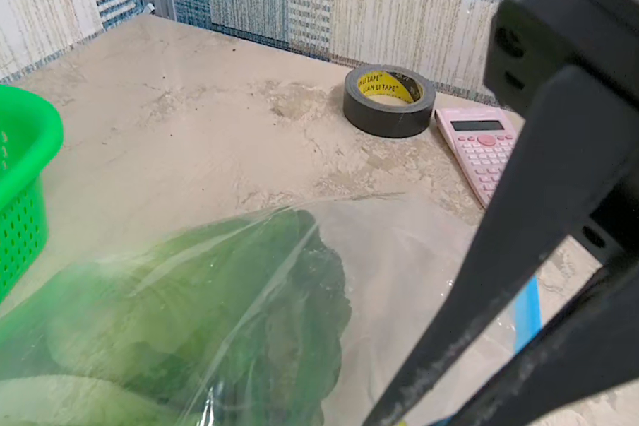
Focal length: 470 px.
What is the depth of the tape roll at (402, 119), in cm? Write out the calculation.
Real span ≈ 10.1 cm
Edges: (343, 98), (434, 104)
Apparent span = sqrt((434 - 343)^2 + (104 - 98)^2) = 91 px
Distance from the camera = focal length * real span / apparent span = 470 * 10.1 / 91 = 52.2 cm
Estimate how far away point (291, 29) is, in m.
0.680
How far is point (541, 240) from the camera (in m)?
0.094
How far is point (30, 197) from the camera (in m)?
0.322
